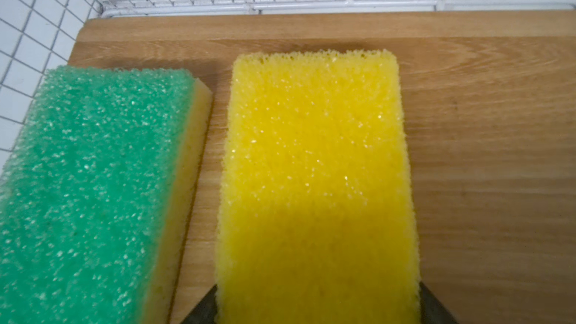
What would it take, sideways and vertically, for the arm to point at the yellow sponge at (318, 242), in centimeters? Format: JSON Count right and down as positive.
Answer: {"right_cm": 0.1, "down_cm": -2.9}
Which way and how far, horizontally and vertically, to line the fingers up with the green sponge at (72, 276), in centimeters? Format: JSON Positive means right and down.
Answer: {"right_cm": -8.7, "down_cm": -1.0}
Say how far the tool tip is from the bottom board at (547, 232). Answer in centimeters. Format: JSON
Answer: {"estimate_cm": 9.7}
